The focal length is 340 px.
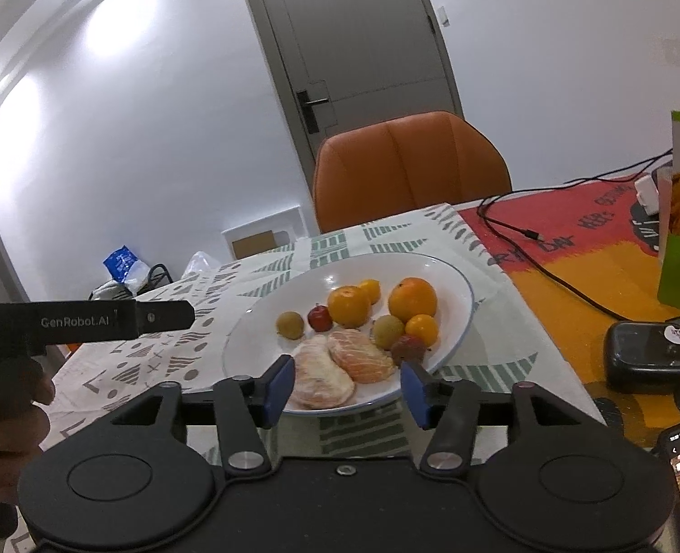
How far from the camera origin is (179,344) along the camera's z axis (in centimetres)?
36.8

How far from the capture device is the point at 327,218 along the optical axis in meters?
0.721

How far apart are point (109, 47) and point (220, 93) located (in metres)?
0.858

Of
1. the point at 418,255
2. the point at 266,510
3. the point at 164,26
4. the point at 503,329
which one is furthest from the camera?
the point at 164,26

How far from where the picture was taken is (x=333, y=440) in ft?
0.660

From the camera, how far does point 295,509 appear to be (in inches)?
1.74

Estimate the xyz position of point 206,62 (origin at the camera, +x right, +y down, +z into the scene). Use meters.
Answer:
(-0.695, -1.112, 1.399)

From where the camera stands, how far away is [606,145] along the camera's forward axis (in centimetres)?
60.3

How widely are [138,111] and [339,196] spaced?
1.544 meters

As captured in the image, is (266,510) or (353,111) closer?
(266,510)

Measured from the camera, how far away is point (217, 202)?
5.677 ft

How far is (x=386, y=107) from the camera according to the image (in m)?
1.525

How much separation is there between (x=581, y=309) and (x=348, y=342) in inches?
7.88

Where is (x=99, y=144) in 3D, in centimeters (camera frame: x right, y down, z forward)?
(-144.3, -79.7, 153.2)

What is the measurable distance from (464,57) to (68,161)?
2.338m

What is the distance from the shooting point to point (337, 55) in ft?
4.630

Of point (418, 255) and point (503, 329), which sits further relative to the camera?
point (418, 255)

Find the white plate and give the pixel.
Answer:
(453, 281)
